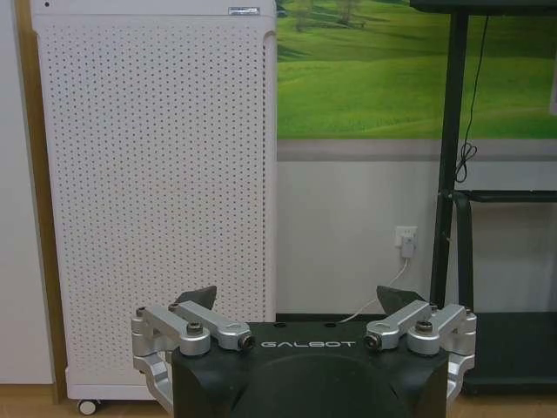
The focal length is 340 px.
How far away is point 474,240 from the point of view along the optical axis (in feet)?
4.545

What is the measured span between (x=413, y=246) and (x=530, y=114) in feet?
2.201

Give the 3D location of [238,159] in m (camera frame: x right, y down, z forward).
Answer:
(-0.100, -0.129, 0.830)

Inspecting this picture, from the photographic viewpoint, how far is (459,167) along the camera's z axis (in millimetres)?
1283

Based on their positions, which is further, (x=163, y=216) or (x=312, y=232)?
(x=312, y=232)

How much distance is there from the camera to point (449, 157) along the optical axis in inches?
47.53

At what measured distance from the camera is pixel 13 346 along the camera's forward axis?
0.946m

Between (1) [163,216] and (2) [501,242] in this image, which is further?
(2) [501,242]

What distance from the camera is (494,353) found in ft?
3.635

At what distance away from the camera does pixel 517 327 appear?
1266 millimetres

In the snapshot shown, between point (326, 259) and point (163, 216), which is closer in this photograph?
point (163, 216)

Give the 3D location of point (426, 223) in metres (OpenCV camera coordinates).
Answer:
(0.598, 0.041, 1.382)

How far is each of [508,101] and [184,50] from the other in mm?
1214

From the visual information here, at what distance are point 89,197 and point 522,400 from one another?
1359 mm

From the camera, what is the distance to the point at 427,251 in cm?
139.8

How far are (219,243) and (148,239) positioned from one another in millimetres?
182

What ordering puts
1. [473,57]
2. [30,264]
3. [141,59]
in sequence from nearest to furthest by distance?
[141,59] < [30,264] < [473,57]

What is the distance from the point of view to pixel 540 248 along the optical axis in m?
1.387

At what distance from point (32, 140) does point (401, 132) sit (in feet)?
3.956

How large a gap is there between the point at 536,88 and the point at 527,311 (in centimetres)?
90.0

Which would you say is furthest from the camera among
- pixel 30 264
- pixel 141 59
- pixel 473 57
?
pixel 473 57

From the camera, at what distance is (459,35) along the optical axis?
1.140 meters

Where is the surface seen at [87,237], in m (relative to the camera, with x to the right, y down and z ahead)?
(-0.489, 0.061, 0.869)
